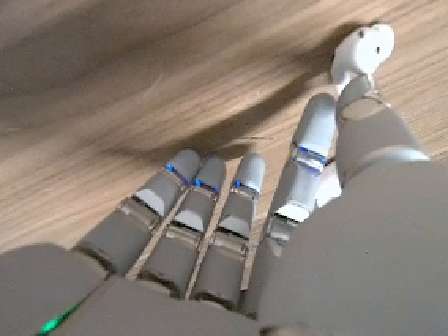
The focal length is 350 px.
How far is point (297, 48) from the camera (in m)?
0.139
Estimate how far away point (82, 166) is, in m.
0.174
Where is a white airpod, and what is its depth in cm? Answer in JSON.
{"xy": [360, 51], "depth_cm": 13.2}
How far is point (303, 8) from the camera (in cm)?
12.4
